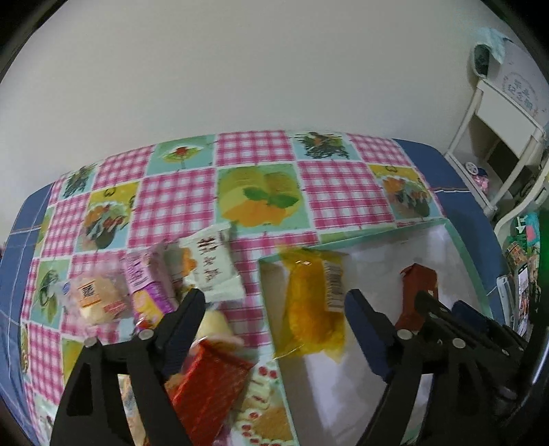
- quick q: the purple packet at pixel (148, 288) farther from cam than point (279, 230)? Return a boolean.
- false
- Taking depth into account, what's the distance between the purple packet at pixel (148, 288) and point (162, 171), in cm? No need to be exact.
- Somewhere around 20 centimetres.
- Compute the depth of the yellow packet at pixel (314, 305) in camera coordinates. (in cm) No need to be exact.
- I'd estimate 16 centimetres.
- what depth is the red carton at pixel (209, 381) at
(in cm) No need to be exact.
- 14 centimetres.
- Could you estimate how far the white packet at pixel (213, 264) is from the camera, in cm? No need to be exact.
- I'd say 21 centimetres.
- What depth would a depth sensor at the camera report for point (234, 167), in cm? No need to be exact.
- 30 centimetres or so.
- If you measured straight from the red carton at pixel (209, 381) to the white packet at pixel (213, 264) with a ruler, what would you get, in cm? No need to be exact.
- ~12 centimetres
